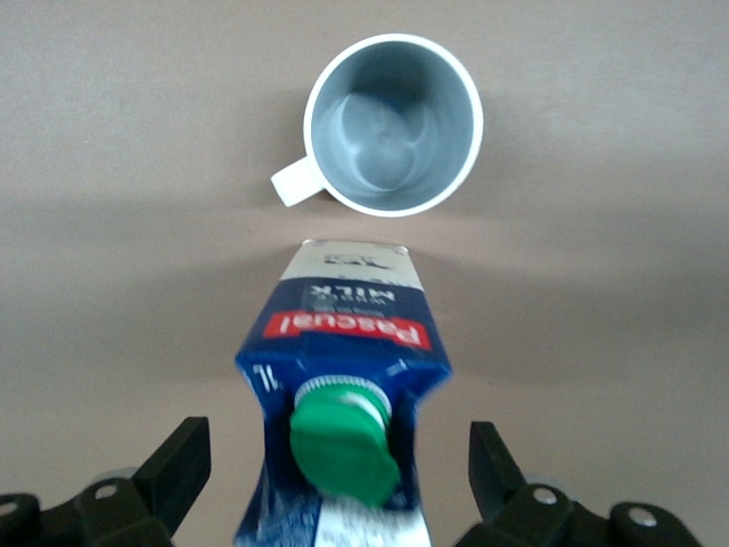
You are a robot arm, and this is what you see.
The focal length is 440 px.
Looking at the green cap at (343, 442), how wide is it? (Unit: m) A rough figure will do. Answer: 0.03 metres
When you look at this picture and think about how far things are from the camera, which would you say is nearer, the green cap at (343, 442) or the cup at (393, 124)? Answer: the green cap
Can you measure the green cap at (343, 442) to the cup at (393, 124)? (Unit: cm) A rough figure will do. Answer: 21 centimetres
